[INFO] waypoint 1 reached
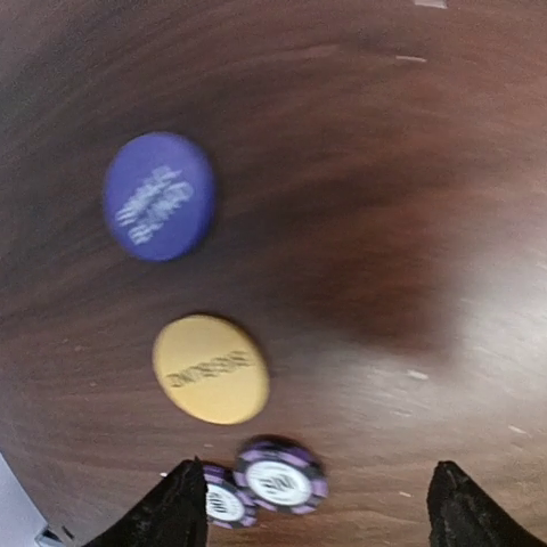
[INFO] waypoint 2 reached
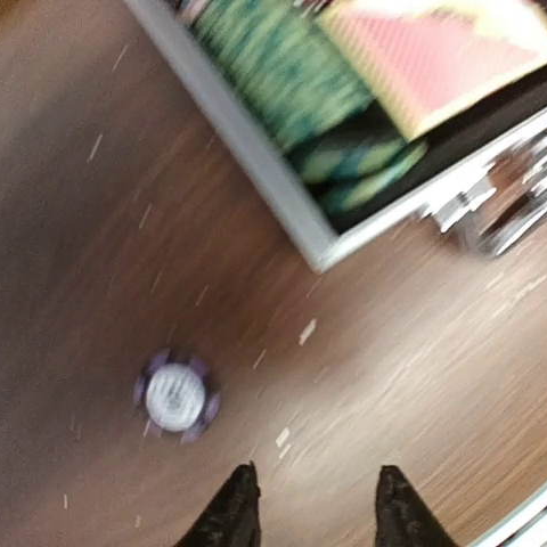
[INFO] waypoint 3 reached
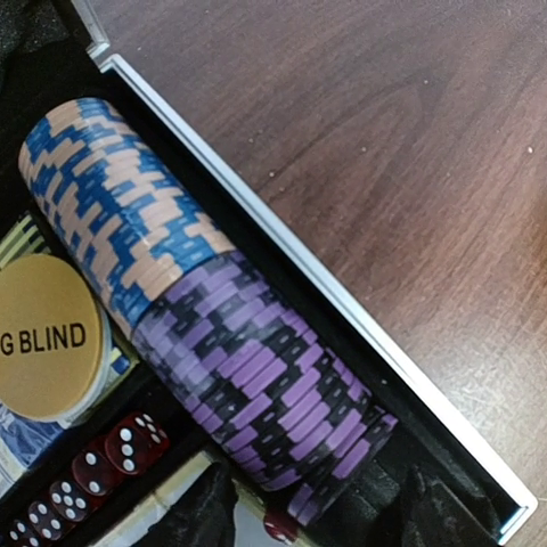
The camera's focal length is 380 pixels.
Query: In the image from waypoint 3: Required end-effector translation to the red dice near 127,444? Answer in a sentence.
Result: The hand-frame displacement from the fingertips to the red dice near 127,444 is 5.7 cm to the left, 0.2 cm up and 0.6 cm forward.
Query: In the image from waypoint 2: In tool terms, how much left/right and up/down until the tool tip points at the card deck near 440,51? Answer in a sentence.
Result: For a straight-on approach to the card deck near 440,51, shift the end effector 4.9 cm to the right and 11.9 cm up.
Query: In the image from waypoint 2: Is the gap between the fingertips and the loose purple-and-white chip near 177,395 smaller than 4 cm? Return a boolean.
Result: false
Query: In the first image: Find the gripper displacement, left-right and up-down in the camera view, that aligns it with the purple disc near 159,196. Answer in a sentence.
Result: In the wrist camera view, aligning the jaws with the purple disc near 159,196 takes a move of 5.7 cm to the left and 6.3 cm up.
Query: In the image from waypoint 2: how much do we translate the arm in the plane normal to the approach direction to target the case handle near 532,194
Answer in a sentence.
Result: Centering the claw on the case handle near 532,194 means moving it 9.8 cm to the right and 6.1 cm up.
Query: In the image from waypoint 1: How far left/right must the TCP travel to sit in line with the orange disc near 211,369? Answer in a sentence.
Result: The horizontal offset in the image from the tool tip to the orange disc near 211,369 is 4.1 cm to the left.
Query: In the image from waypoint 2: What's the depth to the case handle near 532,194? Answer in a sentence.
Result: The picture puts the case handle near 532,194 at a depth of 15.2 cm.
